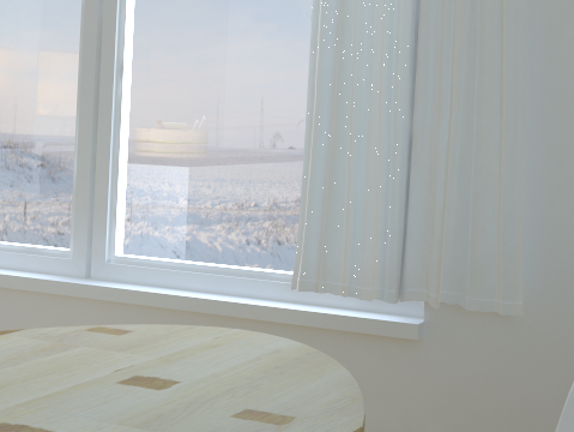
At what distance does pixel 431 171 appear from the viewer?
3.29 metres

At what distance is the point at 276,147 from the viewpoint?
373 cm

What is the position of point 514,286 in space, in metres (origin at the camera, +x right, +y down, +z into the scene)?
(0.68, 0.21, 3.19)

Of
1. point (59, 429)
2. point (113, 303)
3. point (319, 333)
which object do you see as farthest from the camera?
point (113, 303)

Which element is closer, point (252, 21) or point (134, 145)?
point (252, 21)

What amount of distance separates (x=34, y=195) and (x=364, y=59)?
1579 mm

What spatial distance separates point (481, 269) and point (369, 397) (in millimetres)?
604

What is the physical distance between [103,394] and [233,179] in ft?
6.83

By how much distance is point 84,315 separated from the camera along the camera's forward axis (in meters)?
4.04

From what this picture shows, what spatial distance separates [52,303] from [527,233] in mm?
1848

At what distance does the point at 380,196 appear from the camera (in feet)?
10.8

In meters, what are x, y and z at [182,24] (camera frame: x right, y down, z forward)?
(-0.39, -0.70, 3.88)

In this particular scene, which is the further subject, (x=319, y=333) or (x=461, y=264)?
(x=319, y=333)

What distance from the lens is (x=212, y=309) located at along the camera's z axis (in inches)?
147

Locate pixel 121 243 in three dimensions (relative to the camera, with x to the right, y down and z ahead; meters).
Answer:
(-0.61, 0.09, 4.06)

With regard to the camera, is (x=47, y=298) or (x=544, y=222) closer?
(x=544, y=222)

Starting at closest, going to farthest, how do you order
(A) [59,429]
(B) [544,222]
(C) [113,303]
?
(A) [59,429], (B) [544,222], (C) [113,303]

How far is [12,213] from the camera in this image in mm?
4301

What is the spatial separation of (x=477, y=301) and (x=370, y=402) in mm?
539

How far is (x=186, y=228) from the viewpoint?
154 inches

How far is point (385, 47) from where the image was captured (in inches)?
129

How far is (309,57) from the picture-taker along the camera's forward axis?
11.5 feet

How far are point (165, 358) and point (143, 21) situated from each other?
2182 mm
